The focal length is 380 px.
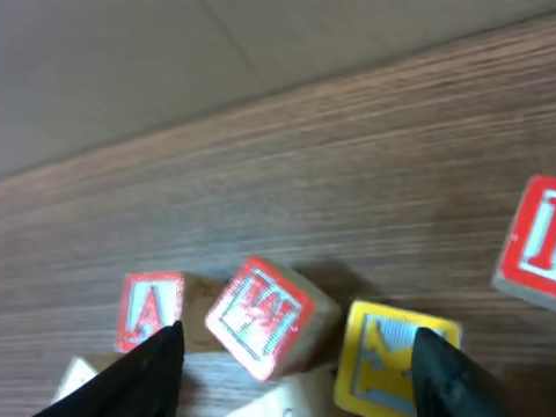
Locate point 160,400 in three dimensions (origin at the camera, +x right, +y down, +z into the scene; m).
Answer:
(-0.025, 0.042, 0.083)

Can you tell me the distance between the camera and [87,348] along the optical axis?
201mm

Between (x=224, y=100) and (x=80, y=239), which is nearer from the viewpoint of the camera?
(x=224, y=100)

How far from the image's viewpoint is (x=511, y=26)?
14.7 centimetres

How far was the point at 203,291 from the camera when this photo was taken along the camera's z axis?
15.6 centimetres

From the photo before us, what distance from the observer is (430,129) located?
152 mm

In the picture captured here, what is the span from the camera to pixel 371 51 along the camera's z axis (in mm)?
164

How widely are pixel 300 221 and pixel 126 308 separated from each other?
80 millimetres

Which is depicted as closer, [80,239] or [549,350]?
[549,350]

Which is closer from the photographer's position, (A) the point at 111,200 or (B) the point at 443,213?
(B) the point at 443,213

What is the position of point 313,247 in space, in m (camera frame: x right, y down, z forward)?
(0.015, 0.017, 0.160)

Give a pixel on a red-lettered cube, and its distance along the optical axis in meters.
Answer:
[261,315], 0.128 meters

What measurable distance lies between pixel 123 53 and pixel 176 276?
0.327 feet

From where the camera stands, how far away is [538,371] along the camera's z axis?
11.2cm

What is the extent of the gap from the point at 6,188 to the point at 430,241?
0.971 feet

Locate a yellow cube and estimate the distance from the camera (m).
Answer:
[388, 355], 0.106 m

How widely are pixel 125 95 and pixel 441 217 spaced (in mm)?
163

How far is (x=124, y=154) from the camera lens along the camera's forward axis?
9.24 inches

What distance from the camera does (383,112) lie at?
16.3 cm
